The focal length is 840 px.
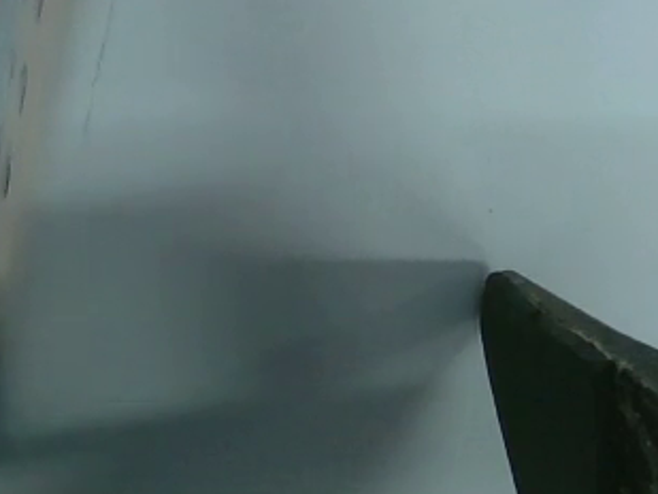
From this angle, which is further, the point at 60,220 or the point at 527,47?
the point at 527,47

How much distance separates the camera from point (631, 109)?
160 millimetres

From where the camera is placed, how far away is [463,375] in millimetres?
160

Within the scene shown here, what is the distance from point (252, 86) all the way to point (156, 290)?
0.120ft

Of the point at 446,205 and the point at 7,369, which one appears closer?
the point at 7,369

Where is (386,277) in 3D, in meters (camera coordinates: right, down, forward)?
(0.010, 0.005, 0.150)

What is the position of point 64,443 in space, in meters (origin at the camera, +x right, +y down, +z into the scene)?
(-0.043, 0.032, 0.134)

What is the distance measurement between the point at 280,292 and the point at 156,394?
27 mm

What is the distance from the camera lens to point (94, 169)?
126 mm

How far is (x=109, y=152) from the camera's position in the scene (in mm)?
126

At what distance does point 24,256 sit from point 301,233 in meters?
0.04

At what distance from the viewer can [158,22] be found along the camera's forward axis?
0.410ft

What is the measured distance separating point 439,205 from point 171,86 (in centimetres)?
5.2

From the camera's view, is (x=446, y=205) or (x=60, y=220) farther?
(x=446, y=205)

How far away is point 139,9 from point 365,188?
47mm

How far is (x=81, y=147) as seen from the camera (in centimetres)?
12.4

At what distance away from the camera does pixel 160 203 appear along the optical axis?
0.13 m

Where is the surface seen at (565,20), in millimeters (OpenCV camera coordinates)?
(41, -40, 148)

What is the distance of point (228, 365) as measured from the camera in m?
0.14

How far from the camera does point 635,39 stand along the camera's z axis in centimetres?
15.5

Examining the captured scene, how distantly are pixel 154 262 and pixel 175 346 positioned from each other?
0.01 m
